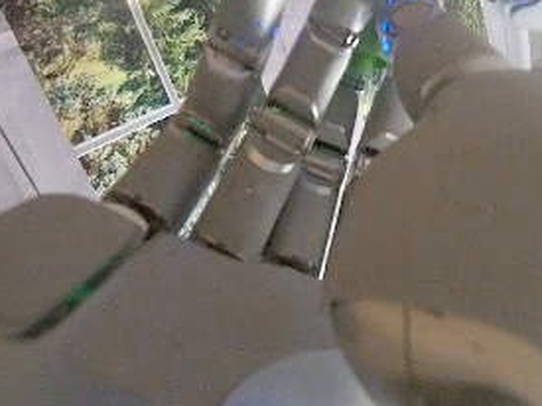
Give me the depth of pixel (73,20). Use m. A rough figure will do.
Roughly 0.47 m.
Give the depth of pixel (164,66) relative to the camera. Use m. A rough figure will do.
Roughly 0.52 m.
Checking: how far is pixel (97,69) from my camera right now, in m? A rough figure will do.
Roughly 0.49 m.
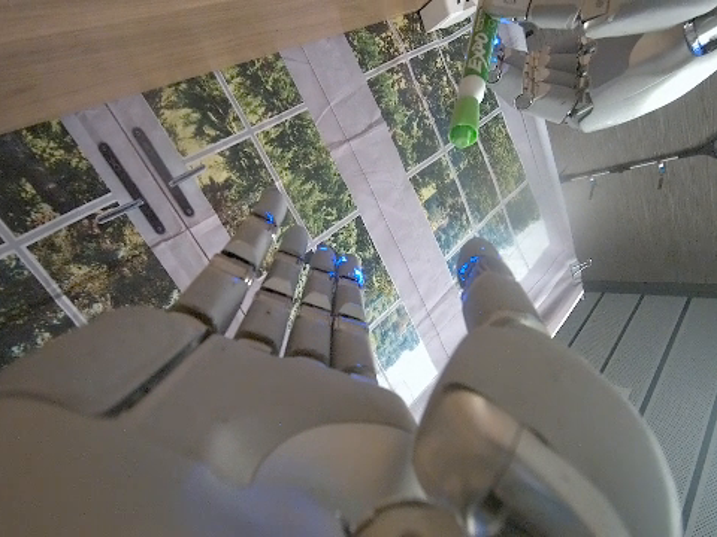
Give me the depth of pixel (191,145). Use m. A rough figure will do.
Roughly 0.50 m.
Give the depth of pixel (278,85) relative to the camera. Use m. A rough figure will do.
Roughly 0.57 m.
Checking: how far is pixel (684,412) from my camera right now, in m? A rough figure will do.
Roughly 1.29 m.
